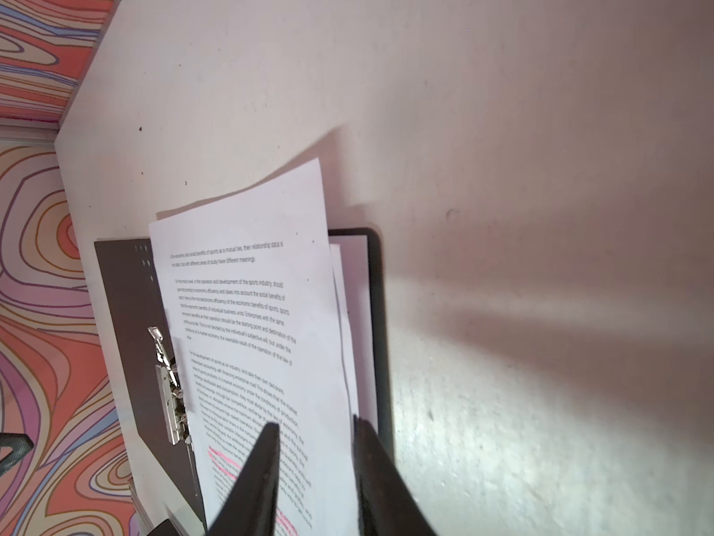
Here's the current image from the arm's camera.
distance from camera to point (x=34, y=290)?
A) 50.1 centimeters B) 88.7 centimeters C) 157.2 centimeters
A
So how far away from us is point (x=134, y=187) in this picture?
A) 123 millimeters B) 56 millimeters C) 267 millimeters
C
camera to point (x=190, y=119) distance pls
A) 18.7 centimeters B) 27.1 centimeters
A
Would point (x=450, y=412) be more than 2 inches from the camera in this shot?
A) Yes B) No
A
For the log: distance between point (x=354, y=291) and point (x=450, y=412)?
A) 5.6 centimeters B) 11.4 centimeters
A
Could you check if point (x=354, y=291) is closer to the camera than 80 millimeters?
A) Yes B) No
B
